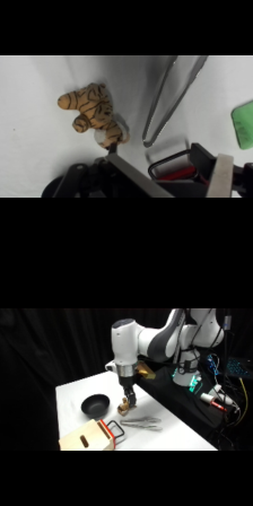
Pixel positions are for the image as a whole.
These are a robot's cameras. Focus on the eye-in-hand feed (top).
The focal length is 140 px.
I'd like the distance from the camera to point <32, 103>.

Roughly 28.5 centimetres.

From this vantage point, how far off is point <131, 158>?

It's about 31.5 centimetres away.

Point <42, 91> and point <32, 103>: distance?

They're about 3.6 centimetres apart.

How far off is point <15, 65> from whoever took this picture?

Roughly 26.6 centimetres.

Can you tell how far point <42, 91> is from the camera?

About 27.9 centimetres from the camera.

Work out how far point <181, 131> is from the camera's viewpoint.

About 29.7 centimetres from the camera.

What's the range from the camera to point <33, 103>?

It's roughly 28.5 centimetres from the lens.

